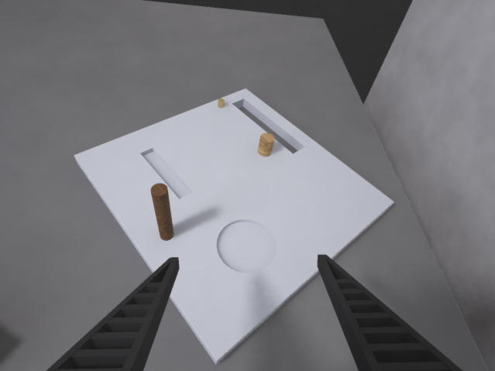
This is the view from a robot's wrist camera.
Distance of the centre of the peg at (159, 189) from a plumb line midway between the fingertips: 7 cm
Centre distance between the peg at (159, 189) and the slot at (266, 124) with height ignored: 15 cm
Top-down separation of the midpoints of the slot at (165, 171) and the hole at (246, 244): 9 cm
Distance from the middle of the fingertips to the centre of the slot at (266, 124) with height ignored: 18 cm
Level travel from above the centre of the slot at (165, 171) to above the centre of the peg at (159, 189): 6 cm
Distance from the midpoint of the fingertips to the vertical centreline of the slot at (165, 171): 12 cm
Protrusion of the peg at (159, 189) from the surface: 5 cm
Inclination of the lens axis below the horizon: 50 deg
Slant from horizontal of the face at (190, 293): 0 deg
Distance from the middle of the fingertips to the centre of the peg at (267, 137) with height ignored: 14 cm
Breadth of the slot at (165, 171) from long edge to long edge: 1 cm
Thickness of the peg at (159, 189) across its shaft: 1 cm
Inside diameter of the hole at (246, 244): 4 cm
